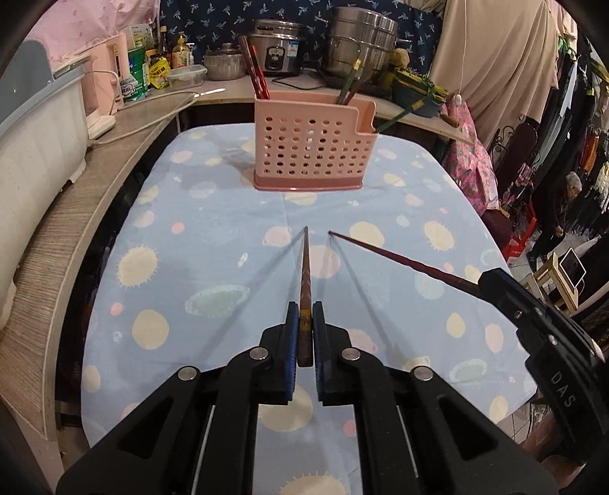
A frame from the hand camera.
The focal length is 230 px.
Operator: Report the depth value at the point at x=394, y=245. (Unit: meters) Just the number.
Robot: 0.321
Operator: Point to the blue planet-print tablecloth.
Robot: x=213, y=228
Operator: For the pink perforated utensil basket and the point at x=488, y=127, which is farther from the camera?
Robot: point at x=488, y=127
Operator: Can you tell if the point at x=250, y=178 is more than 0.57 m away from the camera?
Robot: no
